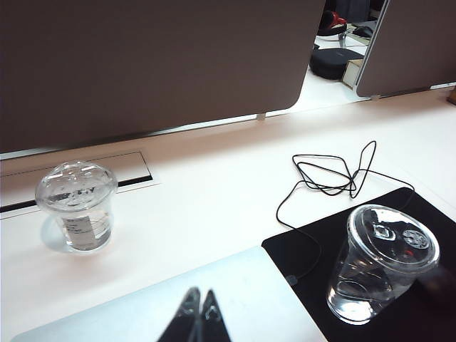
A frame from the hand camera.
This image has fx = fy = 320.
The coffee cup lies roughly 28.7 cm from the fingertips.
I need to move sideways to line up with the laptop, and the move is 0.9 cm to the right.
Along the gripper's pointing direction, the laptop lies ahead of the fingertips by 22.6 cm.
